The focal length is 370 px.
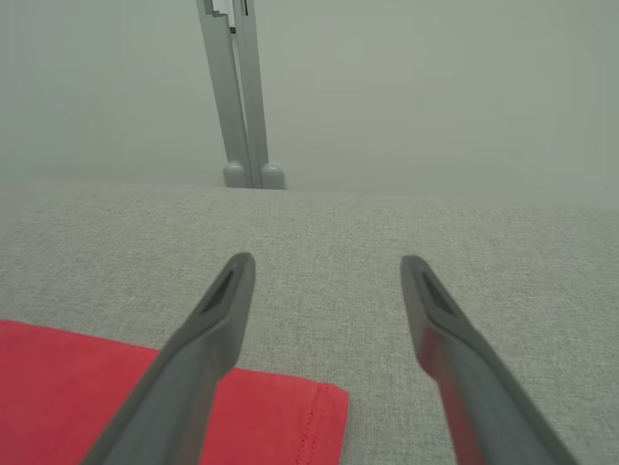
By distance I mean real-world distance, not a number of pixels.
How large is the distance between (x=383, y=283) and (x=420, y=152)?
405 mm

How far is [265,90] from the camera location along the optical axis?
56.5cm

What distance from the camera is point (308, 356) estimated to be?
0.659 feet

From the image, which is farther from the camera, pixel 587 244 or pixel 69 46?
pixel 69 46

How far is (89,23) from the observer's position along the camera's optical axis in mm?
536

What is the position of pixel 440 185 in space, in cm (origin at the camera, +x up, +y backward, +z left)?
(8.0, -62.1, -22.2)

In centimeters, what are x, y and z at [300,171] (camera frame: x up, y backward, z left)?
(10.6, -64.4, 1.5)

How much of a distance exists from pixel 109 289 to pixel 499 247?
277 mm

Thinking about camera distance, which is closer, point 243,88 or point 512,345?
point 512,345

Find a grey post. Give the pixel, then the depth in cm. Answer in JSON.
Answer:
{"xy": [229, 79], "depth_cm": 56.2}

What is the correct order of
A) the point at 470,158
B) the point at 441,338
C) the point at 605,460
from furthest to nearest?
the point at 470,158 → the point at 605,460 → the point at 441,338

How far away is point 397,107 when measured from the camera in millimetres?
552

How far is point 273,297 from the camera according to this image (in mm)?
234

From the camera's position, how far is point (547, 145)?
1.831 feet

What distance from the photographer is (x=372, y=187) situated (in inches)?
25.19

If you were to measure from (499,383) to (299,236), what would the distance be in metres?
0.227

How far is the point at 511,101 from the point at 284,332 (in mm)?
502

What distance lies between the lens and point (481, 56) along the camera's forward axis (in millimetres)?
495
